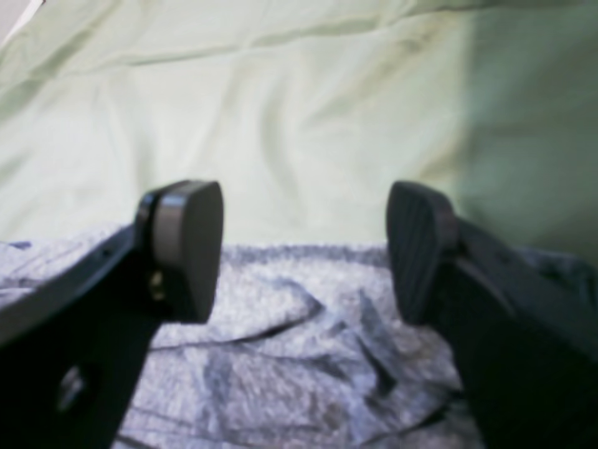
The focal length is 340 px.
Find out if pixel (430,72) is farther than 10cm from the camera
yes
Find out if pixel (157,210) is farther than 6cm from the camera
yes
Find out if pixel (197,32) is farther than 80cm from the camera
no
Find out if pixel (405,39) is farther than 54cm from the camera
no
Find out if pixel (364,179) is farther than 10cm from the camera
yes
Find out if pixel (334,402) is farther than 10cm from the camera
yes
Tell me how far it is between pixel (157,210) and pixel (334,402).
13.2cm
